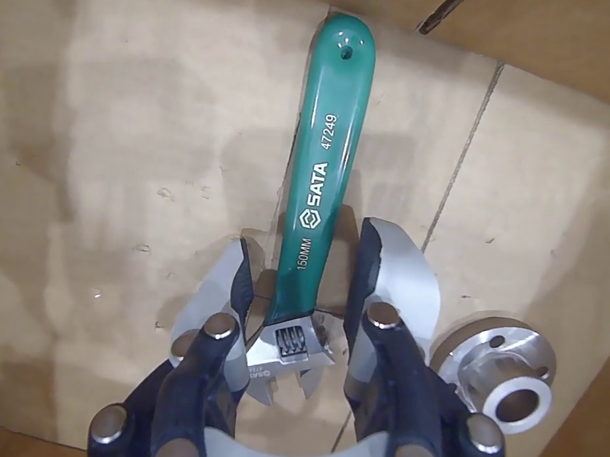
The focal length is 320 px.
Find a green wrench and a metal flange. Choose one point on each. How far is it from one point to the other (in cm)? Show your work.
Green wrench: at (288, 343), depth ≈ 13.0 cm
Metal flange: at (499, 365), depth ≈ 12.8 cm
Difference in the image plane ≈ 8.9 cm
Depth difference = 13.0 − 12.8 = 0.2 cm
Distance = √(difference in the image plane² + depth difference²) = √(8.9² + 0.2²) = 8.9 cm
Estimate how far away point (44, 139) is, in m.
0.11
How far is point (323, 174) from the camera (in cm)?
10.8
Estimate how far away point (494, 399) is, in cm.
12.4
